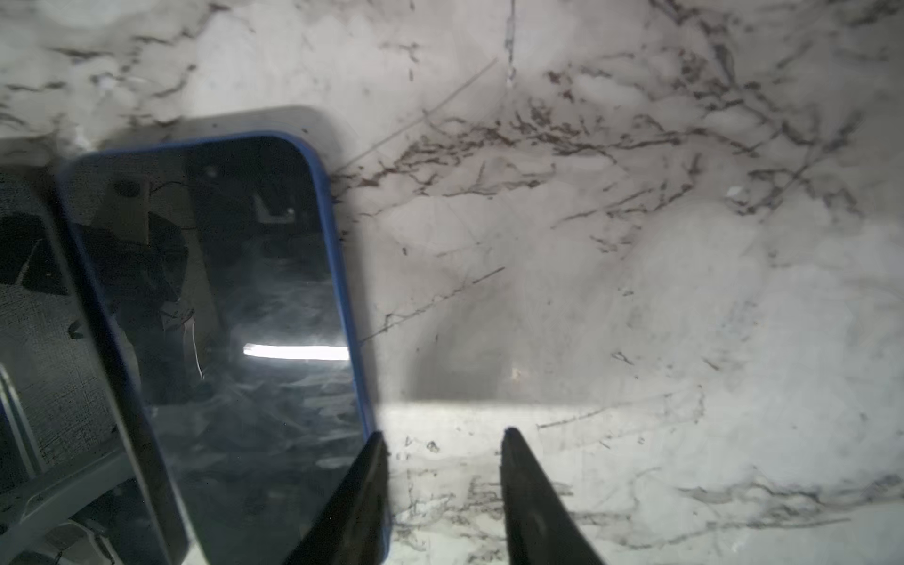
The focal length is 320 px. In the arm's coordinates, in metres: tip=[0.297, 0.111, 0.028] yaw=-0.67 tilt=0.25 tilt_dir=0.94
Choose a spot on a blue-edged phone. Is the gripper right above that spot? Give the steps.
Blue-edged phone: pixel (220, 318)
Spot straight below the gripper: (436, 411)
Error right in the image ≈ -0.065 m
Error up in the image ≈ 0.037 m
Image right, in the arm's axes = (cos(yaw), sin(yaw)) = (cos(-0.67), sin(-0.67)) = (0.784, -0.621)
Image up, in the arm's axes = (-sin(yaw), cos(yaw)) = (0.621, 0.784)
Move = error right × image right + error up × image up = -0.065 × (0.784, -0.621) + 0.037 × (0.621, 0.784) = (-0.028, 0.069) m
New position = tip + move = (0.297, 0.111) + (-0.028, 0.069) = (0.269, 0.180) m
Length of the move = √((-0.028)² + 0.069²) = 0.074 m
Lined up (within 0.02 m)? 0.074 ≥ 0.02, so no
